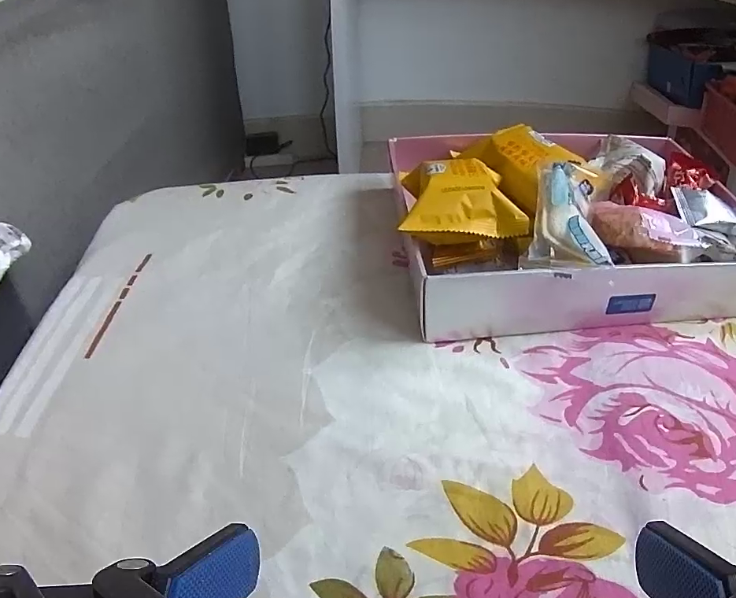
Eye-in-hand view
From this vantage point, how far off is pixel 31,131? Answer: I'd estimate 48.2 centimeters.
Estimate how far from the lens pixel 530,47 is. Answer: 116.1 centimeters or so.
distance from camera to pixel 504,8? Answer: Roughly 111.1 centimeters from the viewpoint.
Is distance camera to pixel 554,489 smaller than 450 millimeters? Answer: Yes.
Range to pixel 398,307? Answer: Its depth is about 36.3 centimeters.
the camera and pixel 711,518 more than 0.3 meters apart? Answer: No.
